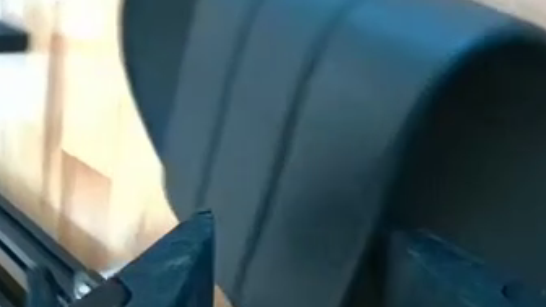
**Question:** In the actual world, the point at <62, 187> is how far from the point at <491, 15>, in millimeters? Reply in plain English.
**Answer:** The direct distance between the point at <62, 187> and the point at <491, 15> works out to 237 mm.

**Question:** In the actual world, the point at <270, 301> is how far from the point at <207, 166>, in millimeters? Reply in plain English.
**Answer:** The direct distance between the point at <270, 301> and the point at <207, 166> works out to 36 mm.

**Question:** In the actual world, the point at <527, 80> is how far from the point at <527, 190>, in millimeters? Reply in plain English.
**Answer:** The direct distance between the point at <527, 80> and the point at <527, 190> works out to 25 mm.

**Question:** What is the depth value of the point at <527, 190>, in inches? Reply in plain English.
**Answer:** The distance from the camera to the point at <527, 190> is 4.8 in.

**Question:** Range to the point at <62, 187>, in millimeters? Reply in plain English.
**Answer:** The camera sees the point at <62, 187> at a depth of 272 mm.

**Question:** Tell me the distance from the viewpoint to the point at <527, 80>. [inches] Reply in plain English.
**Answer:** Seen from the camera, the point at <527, 80> lies at a depth of 4.5 in.

